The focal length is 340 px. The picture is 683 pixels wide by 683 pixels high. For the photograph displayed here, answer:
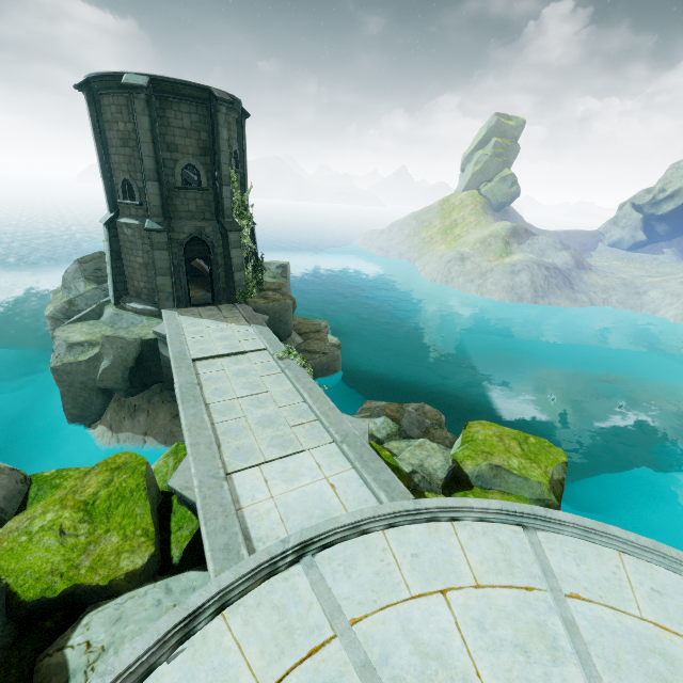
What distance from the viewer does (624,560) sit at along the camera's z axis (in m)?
6.53

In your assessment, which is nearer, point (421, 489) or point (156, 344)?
point (421, 489)

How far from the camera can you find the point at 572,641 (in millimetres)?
5227

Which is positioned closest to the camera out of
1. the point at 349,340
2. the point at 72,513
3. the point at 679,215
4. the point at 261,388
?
the point at 72,513

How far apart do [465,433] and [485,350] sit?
25747 mm

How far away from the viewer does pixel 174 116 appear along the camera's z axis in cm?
1488

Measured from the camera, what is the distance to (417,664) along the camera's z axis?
4887mm

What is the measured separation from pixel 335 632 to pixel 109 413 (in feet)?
49.4

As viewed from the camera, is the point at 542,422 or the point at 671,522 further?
the point at 542,422

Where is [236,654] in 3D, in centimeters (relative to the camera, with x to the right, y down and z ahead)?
(-149, 445, 486)

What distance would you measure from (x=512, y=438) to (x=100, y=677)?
1276 centimetres

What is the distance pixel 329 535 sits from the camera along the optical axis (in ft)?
21.3

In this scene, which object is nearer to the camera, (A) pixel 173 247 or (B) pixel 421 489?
(B) pixel 421 489

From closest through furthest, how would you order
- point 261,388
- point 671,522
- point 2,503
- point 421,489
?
point 2,503, point 421,489, point 261,388, point 671,522

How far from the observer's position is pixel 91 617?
573 cm

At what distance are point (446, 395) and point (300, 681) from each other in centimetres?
3291

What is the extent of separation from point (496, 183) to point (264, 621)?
72814 mm

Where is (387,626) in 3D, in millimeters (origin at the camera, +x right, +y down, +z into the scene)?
(718, 4418, 5285)

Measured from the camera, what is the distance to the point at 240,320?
1652 centimetres

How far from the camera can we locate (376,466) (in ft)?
26.7

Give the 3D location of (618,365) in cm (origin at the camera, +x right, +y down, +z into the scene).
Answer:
(2815, 244, 3472)

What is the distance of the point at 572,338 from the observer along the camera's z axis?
121 ft

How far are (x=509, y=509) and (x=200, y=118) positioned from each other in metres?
18.7
